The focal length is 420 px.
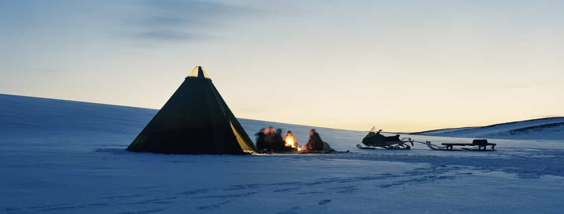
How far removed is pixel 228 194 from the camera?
764 centimetres

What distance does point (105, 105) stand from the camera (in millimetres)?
58852

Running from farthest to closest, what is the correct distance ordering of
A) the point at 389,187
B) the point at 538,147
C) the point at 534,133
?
the point at 534,133, the point at 538,147, the point at 389,187

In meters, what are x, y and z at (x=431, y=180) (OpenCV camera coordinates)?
(3.59, 1.77, 10.07)

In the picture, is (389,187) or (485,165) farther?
(485,165)

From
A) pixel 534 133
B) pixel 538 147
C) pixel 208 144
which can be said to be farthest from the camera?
pixel 534 133

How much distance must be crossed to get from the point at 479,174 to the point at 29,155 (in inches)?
552

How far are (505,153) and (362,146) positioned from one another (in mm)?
9525

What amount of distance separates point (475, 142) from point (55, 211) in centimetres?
2477

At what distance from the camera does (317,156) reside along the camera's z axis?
1771 cm

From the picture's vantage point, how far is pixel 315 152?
20.3 meters

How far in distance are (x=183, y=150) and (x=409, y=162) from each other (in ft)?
29.1

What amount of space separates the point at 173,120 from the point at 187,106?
0.82 meters

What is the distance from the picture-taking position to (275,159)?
1590 cm

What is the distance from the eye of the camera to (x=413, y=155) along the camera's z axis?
769 inches

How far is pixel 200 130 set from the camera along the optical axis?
58.4 feet

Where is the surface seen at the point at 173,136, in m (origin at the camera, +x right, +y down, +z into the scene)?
(-4.46, 1.20, 17.73)

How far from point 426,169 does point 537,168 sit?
13.0 feet

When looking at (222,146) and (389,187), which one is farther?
(222,146)

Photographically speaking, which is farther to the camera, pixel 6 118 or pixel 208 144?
pixel 6 118

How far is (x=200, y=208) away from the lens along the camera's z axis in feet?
20.9

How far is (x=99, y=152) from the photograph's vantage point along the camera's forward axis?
53.6ft

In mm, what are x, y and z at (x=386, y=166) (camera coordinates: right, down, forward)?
(3348, 1908, 13397)
